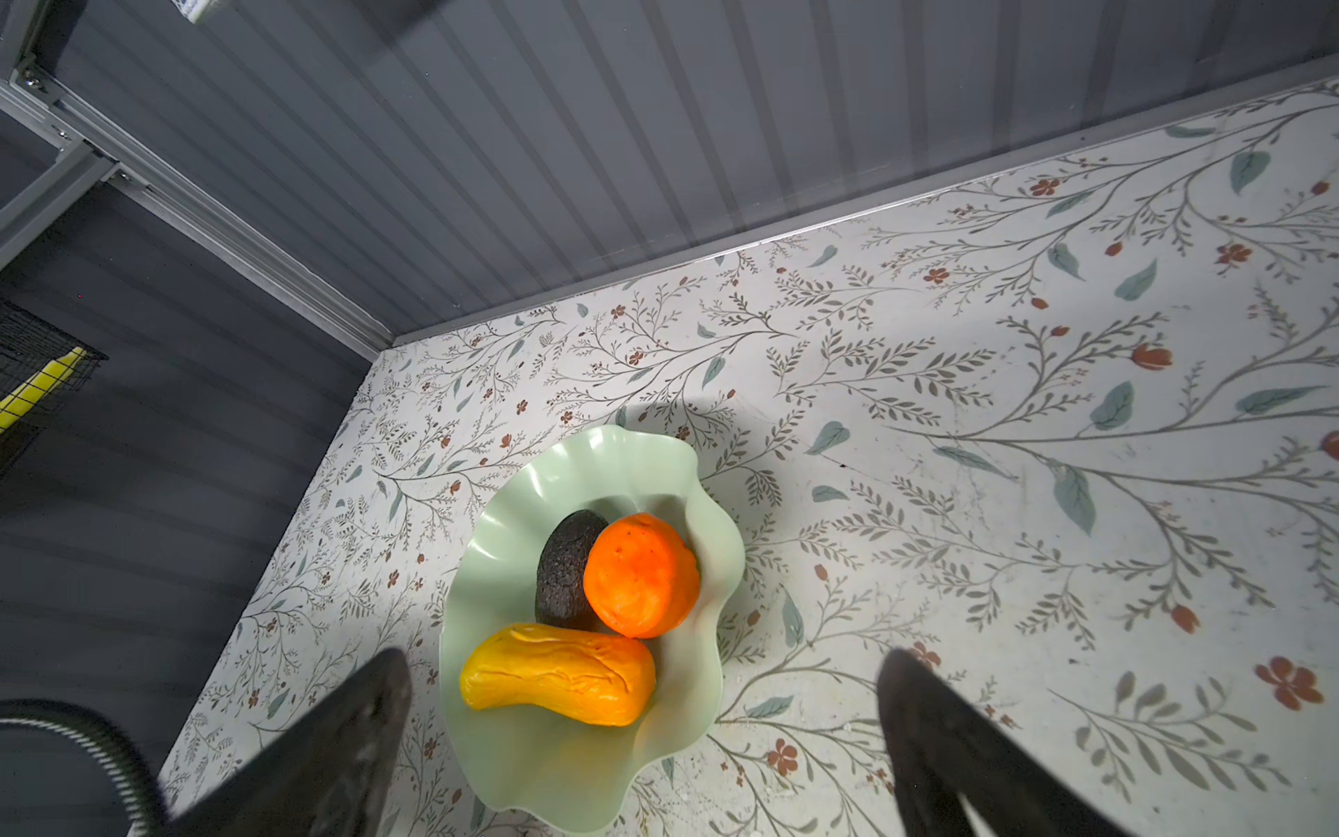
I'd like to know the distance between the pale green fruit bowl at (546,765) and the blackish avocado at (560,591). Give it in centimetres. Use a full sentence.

The straight-line distance between the pale green fruit bowl at (546,765) and the blackish avocado at (560,591) is 9.2 cm.

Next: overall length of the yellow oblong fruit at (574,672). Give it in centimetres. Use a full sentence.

Judging from the image, the yellow oblong fruit at (574,672) is about 11.7 cm long.

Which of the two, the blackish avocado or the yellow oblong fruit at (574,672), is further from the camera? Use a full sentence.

Looking at the blackish avocado and the yellow oblong fruit at (574,672), the one further back is the blackish avocado.

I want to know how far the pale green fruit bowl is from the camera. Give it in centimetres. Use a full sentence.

Relative to the camera, the pale green fruit bowl sits at a depth of 27.3 cm.

